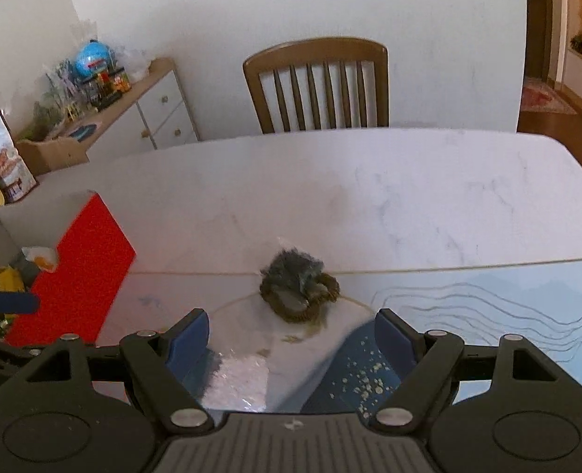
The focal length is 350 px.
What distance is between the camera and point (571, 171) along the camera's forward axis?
0.389m

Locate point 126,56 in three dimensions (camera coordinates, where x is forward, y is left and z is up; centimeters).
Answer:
(101.4, 57.9, 62.9)

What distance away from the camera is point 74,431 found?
1.81 inches

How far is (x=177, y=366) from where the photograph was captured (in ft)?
0.311

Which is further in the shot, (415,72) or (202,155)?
(415,72)

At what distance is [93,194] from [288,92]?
87.5 cm

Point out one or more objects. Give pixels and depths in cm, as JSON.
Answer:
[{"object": "wooden chair", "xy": [319, 52], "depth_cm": 95.0}, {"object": "white table", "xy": [366, 191], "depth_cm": 43.6}, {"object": "sideboard", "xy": [128, 107], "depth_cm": 88.0}]

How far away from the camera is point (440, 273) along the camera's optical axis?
328 millimetres

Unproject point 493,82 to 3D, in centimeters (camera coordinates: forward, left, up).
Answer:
(101.6, -72.7, 54.9)

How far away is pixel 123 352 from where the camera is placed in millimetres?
79

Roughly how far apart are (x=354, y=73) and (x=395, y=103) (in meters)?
0.224

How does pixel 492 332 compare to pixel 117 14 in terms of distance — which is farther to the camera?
pixel 117 14

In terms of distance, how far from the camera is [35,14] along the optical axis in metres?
0.768

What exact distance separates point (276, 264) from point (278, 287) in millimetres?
22

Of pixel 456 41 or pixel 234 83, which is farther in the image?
pixel 234 83

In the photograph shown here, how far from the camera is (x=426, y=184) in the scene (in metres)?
0.425

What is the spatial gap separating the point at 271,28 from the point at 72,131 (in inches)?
27.86

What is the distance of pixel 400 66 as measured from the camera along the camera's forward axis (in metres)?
1.048
